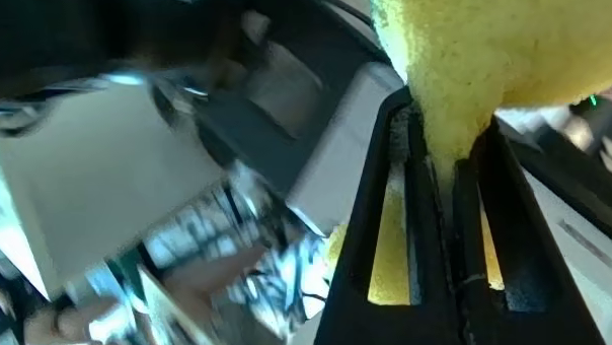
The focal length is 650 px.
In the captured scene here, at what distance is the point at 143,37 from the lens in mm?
446

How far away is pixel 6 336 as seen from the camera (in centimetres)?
328.8

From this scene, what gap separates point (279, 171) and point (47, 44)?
7.55 inches

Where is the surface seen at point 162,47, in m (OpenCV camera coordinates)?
(-0.098, -0.087, 0.461)

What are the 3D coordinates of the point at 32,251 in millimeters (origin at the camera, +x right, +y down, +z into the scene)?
(-589, 168, 1494)

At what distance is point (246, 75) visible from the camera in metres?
0.52

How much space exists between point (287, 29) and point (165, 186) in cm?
141.7

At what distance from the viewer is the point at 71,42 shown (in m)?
0.41

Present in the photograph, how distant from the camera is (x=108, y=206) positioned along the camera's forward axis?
5.687 feet

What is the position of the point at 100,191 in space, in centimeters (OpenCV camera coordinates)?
(-52.4, 4.6, 175.0)

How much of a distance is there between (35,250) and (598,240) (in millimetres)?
1357

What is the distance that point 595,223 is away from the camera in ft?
1.32

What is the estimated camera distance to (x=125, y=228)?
170.8cm

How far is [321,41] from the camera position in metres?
0.47

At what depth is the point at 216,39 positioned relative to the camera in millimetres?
492
